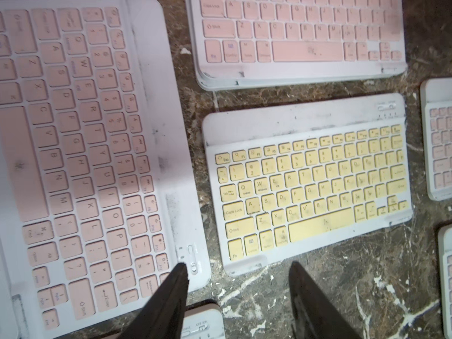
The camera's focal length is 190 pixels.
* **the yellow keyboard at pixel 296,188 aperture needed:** 10 centimetres.
